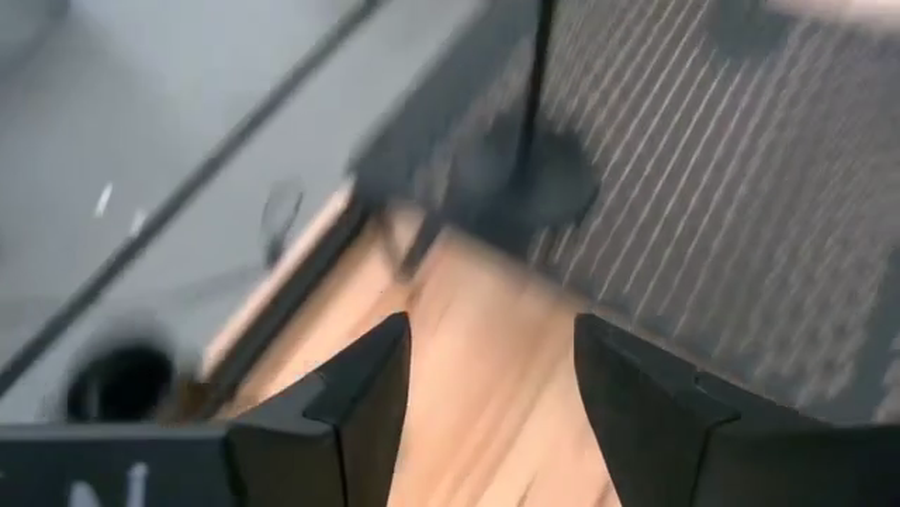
[request] Work out how far left or right the perforated black block near (733, 185) is from the claw.
A. 11 centimeters right B. 11 centimeters left
[reply] A
[request] how much further forward from fingertips to the black candle stick holder near (536, 155)
A. 3 centimeters B. 5 centimeters C. 10 centimeters D. 21 centimeters
[reply] C
[request] Where do I need to move, side to side and up and down, to be pointing at the black candle stick holder near (536, 155)?
A. 3 centimeters right / 3 centimeters down B. 3 centimeters right / 3 centimeters up C. 3 centimeters left / 3 centimeters down D. 3 centimeters left / 3 centimeters up
[reply] B
[request] Looking down the gripper's axis, how far ahead of the tips is the perforated black block near (733, 185)?
A. 29 centimeters B. 10 centimeters C. 6 centimeters D. 17 centimeters
[reply] B
